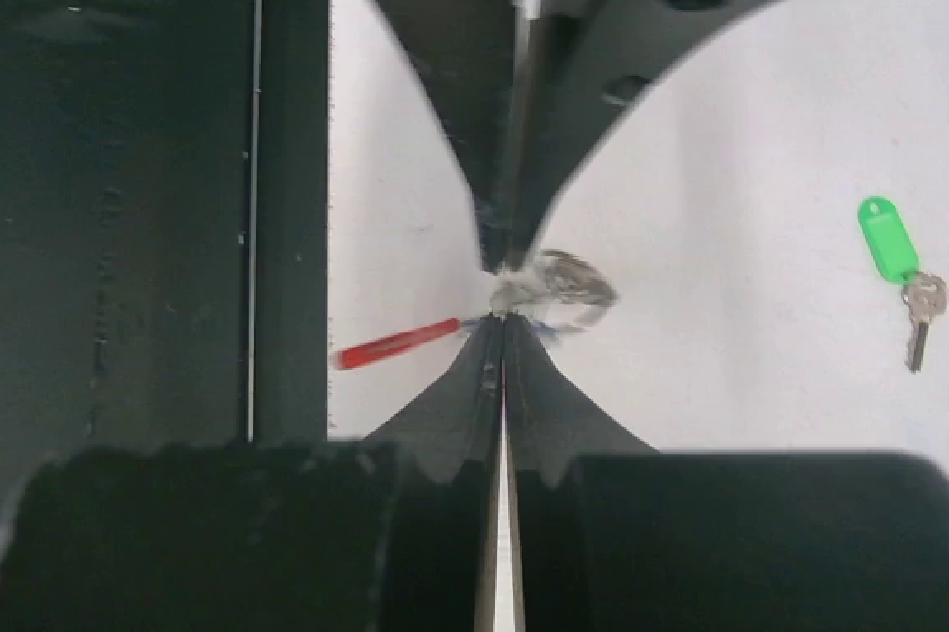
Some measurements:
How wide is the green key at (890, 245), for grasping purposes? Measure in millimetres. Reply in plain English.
To grasp the green key at (890, 245), the gripper must open about 22 millimetres.

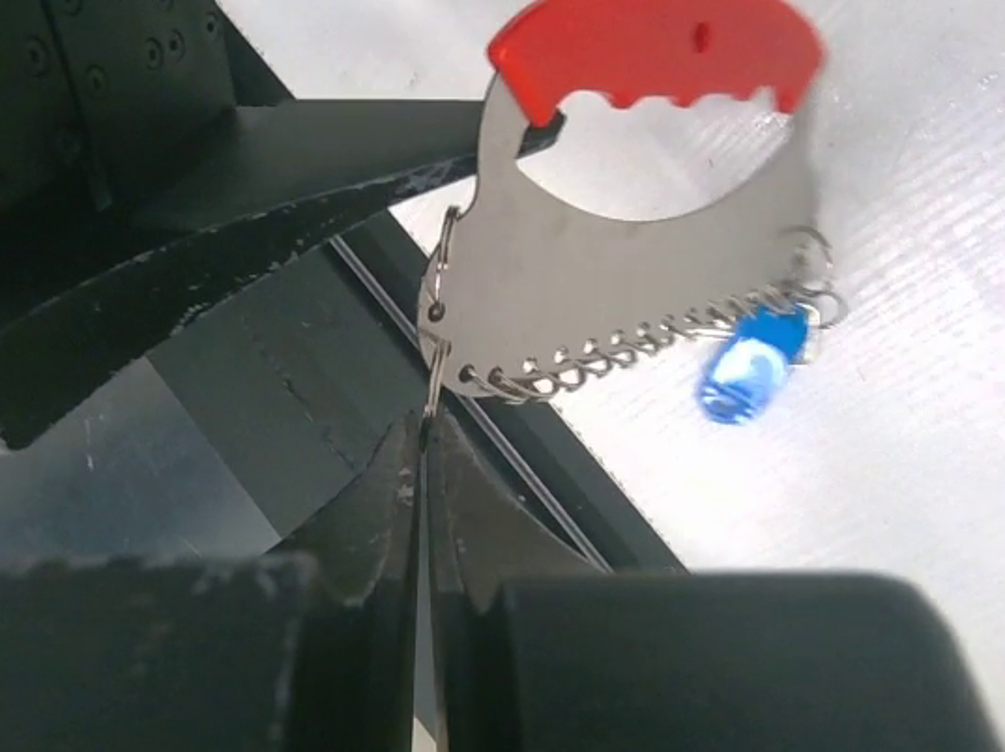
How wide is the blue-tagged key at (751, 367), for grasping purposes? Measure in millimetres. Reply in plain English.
To grasp the blue-tagged key at (751, 367), the gripper must open about 22 millimetres.

